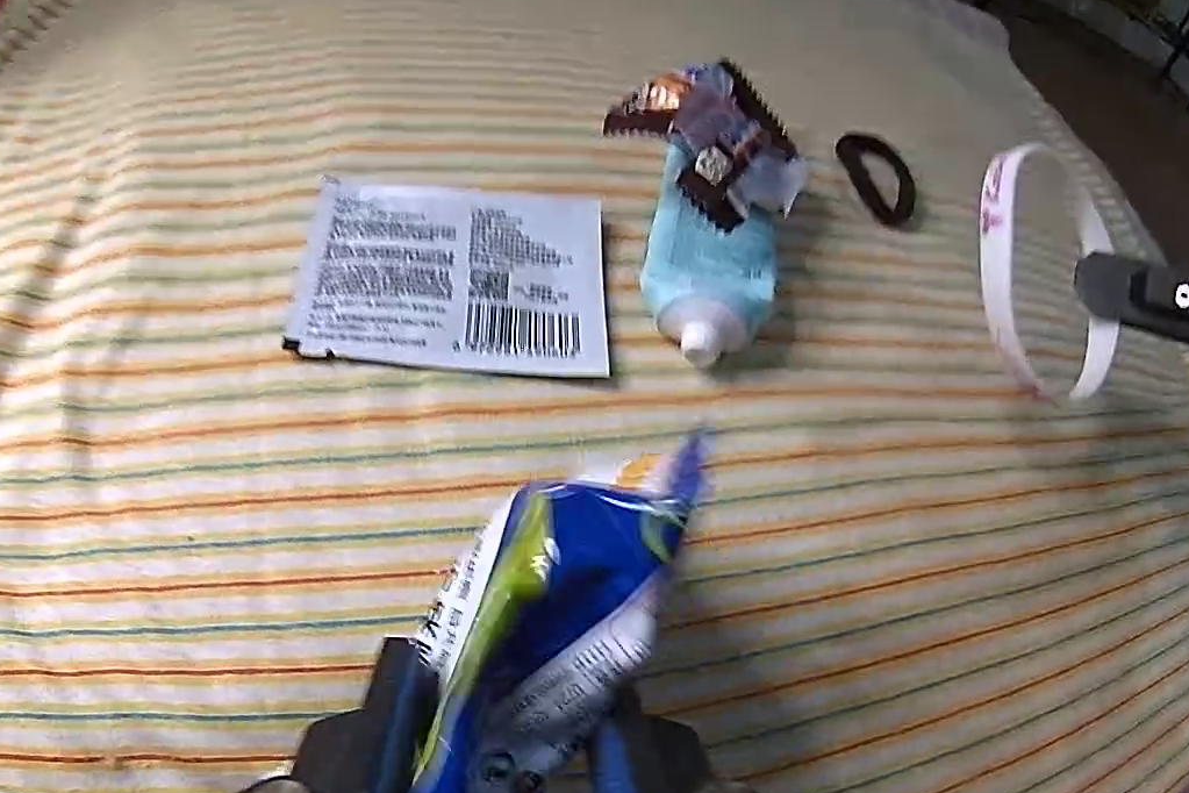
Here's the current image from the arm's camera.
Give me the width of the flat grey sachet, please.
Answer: approx. 7.9 centimeters
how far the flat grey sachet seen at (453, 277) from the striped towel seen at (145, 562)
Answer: approx. 10.0 centimeters
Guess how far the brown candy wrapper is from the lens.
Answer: approx. 16.5 centimeters
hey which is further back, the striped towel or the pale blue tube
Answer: the pale blue tube
